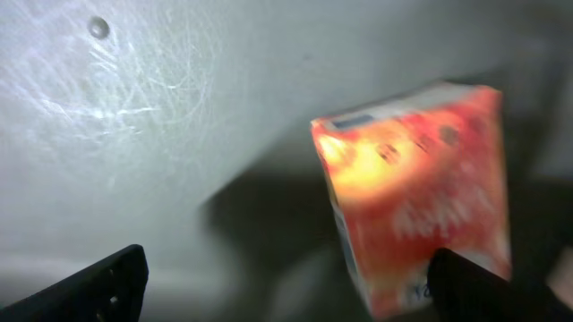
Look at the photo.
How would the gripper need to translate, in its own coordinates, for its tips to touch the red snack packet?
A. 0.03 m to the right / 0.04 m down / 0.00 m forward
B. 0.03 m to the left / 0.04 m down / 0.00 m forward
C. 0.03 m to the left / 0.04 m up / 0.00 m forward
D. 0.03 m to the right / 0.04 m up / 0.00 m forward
D
